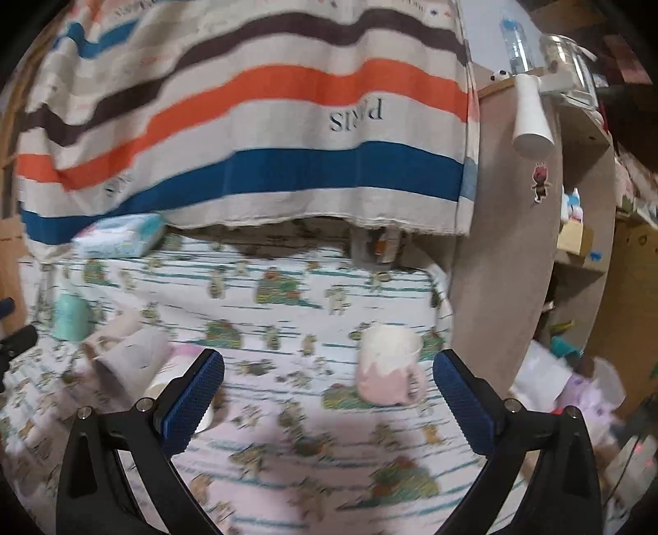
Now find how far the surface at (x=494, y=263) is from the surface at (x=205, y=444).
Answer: The segment joining the surface at (x=205, y=444) and the surface at (x=494, y=263) has a length of 0.448 meters.
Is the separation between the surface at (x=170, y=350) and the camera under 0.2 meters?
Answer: no
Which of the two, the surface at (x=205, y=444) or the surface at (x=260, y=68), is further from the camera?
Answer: Between the surface at (x=205, y=444) and the surface at (x=260, y=68), the greater distance from the camera belongs to the surface at (x=260, y=68).
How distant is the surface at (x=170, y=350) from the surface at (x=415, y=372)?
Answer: The actual distance between the surface at (x=415, y=372) and the surface at (x=170, y=350) is close to 0.338 meters.
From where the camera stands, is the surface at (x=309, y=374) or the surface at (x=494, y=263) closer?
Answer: Comparing the surface at (x=309, y=374) and the surface at (x=494, y=263), the smaller distance from the camera belongs to the surface at (x=494, y=263).
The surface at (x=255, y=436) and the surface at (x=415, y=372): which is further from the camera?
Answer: Between the surface at (x=255, y=436) and the surface at (x=415, y=372), the object deeper in the scene is the surface at (x=415, y=372).
